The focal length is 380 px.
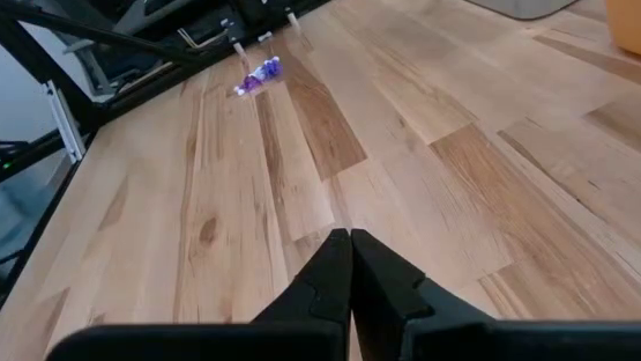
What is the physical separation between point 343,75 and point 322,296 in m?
0.401

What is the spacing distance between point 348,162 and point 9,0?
24.82 inches

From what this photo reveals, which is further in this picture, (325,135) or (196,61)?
(196,61)

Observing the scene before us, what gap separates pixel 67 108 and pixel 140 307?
1.719ft

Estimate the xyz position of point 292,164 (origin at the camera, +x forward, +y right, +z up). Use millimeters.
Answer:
(351, -26, 15)

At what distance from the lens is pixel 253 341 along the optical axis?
0.111ft

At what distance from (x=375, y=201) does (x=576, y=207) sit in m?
0.122

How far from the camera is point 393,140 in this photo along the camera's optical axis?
1.037 ft

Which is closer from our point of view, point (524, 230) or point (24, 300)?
point (524, 230)

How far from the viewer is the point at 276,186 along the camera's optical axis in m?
0.339

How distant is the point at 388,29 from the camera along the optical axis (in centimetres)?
47.9

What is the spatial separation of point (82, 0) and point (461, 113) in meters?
3.205

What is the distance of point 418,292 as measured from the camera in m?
0.068

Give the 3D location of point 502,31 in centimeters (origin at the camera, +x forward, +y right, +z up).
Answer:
(36.5, 17.9, 14.6)

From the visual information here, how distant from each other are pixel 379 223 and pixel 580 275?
11.7cm

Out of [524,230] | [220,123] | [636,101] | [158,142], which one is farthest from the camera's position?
[158,142]

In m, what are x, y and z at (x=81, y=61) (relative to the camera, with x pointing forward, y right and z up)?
(2.505, -1.628, 0.806)

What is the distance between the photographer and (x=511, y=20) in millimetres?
373

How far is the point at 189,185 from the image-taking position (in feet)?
1.322

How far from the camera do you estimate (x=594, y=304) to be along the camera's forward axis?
0.171 meters

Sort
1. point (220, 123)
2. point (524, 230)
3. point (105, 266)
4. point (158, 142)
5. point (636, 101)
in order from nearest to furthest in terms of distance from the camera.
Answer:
point (524, 230), point (636, 101), point (105, 266), point (220, 123), point (158, 142)

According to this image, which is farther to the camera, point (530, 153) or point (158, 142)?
point (158, 142)

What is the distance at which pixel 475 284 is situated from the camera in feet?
0.659
